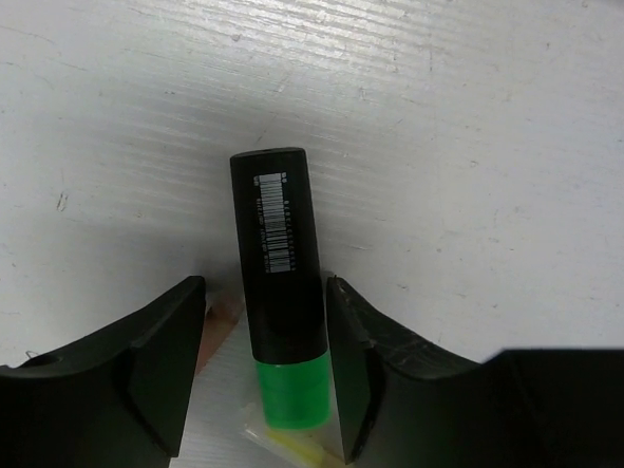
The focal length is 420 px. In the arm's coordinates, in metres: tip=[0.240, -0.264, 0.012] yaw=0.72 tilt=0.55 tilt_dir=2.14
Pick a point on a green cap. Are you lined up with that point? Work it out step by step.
Green cap: at (295, 394)
Spot straight below the gripper: (263, 285)
Error right in the image: about 0.008 m
Error up in the image: about -0.027 m
Image right, in the arm's axes = (cos(yaw), sin(yaw)) = (cos(0.72), sin(0.72)) = (0.752, 0.659)
Image up, in the arm's axes = (-sin(yaw), cos(yaw)) = (-0.659, 0.752)
Move = error right * image right + error up * image up = 0.008 * (0.752, 0.659) + (-0.027) * (-0.659, 0.752) = (0.024, -0.015) m
Target = tip + move = (0.240, -0.264) + (0.024, -0.015) = (0.264, -0.279) m
Distance to move = sqrt(0.024^2 + (-0.015)^2) = 0.028 m
Lined up (within 0.02 m)? 0.028 >= 0.02, so no
